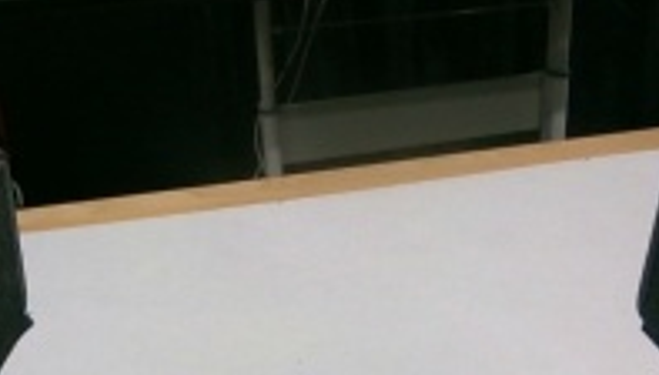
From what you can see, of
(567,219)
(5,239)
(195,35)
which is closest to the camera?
(5,239)

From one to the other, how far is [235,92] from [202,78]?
106 millimetres

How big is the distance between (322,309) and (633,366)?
12.6 cm

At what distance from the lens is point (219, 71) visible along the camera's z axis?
7.000ft

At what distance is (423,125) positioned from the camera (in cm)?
206.0

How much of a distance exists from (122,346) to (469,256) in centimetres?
17.4

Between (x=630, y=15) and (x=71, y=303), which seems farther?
(x=630, y=15)

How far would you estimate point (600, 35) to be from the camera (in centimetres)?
237.6

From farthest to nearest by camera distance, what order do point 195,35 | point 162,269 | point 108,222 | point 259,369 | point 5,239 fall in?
1. point 195,35
2. point 108,222
3. point 162,269
4. point 259,369
5. point 5,239

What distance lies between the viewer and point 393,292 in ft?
1.090

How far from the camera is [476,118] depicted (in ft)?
6.832

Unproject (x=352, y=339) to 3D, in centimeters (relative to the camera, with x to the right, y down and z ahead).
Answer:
(0.9, 6.3, 29.7)

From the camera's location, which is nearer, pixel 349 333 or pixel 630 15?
pixel 349 333

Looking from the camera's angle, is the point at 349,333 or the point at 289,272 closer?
the point at 349,333

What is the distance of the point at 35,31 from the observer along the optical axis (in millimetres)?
2023

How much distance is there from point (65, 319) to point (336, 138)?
171.2cm

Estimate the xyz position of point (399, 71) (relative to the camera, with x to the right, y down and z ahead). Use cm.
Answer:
(21.1, -35.3, 227.6)

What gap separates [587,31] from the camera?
7.782 ft

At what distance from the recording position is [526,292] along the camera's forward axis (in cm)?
32.7

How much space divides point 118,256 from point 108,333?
0.085m

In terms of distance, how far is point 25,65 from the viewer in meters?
2.043

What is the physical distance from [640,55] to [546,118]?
56.4cm

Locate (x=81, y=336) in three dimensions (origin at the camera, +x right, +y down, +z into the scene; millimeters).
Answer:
(-108, 65, 308)
